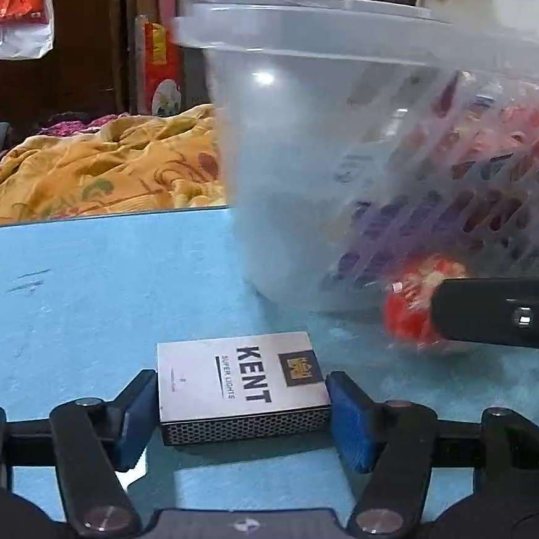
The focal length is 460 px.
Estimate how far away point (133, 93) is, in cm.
223.5
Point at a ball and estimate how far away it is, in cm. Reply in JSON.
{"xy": [413, 309], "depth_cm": 17.1}
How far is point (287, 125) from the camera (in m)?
0.149
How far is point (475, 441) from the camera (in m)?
0.088
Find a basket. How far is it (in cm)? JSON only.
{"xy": [428, 43], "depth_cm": 12.1}
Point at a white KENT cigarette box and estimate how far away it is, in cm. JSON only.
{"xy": [243, 383], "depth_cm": 14.4}
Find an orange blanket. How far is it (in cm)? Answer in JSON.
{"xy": [101, 173], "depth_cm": 94.3}
